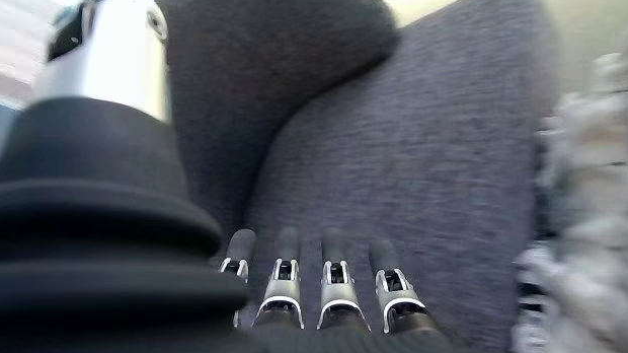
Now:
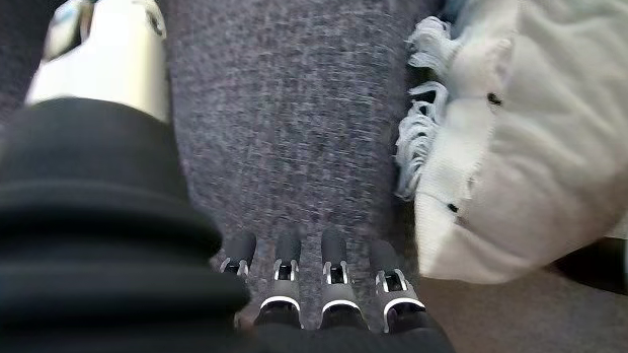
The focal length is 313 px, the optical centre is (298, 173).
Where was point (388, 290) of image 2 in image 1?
on the gripper
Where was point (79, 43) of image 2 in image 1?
on the gripper
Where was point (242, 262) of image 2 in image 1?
on the gripper
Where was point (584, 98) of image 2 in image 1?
out of view
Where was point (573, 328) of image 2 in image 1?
out of view
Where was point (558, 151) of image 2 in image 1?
out of view
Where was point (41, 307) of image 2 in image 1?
on the gripper
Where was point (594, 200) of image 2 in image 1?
out of view
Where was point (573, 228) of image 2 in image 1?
out of view
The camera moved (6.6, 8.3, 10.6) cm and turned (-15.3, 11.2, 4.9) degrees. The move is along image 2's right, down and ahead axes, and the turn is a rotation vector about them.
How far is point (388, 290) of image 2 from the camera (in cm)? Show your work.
In image 1: it moves with the camera, so can't triangulate
Depth by eye ≈ 12.7 cm
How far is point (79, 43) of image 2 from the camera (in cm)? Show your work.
In image 1: it moves with the camera, so can't triangulate
Depth by eye ≈ 5.2 cm
